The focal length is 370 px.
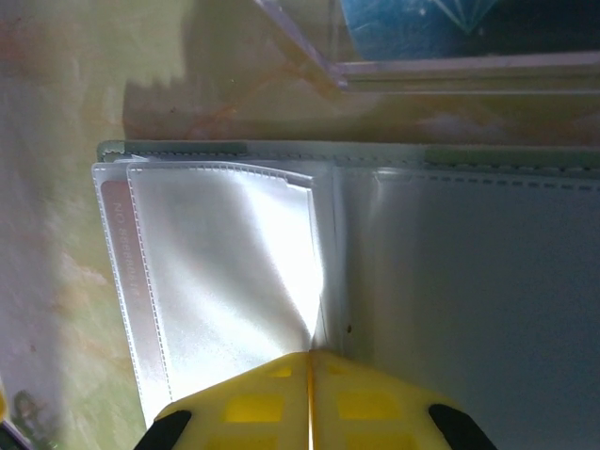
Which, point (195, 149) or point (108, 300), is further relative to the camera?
point (108, 300)

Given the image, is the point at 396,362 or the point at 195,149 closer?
the point at 396,362

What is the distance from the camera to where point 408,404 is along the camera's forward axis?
64mm

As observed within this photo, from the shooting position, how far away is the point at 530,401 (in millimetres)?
69

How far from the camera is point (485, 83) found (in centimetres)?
6.1

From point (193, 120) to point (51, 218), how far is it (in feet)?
0.35

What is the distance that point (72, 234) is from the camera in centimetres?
15.7

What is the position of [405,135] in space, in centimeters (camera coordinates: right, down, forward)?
(2.0, -1.7, 7.1)

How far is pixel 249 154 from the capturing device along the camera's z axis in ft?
0.30

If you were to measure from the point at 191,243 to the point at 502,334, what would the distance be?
0.08 meters

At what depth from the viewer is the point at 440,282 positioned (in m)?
0.07

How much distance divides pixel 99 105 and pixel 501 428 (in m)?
0.14

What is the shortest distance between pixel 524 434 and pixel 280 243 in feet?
0.21

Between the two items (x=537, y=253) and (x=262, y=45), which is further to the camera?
(x=262, y=45)

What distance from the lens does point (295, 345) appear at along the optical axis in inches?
3.69

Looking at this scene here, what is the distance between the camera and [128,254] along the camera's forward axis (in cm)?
12.4

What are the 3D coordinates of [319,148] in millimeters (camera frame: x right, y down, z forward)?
(4, -17, 80)

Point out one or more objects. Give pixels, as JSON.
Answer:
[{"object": "clear sleeve", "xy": [235, 263]}]
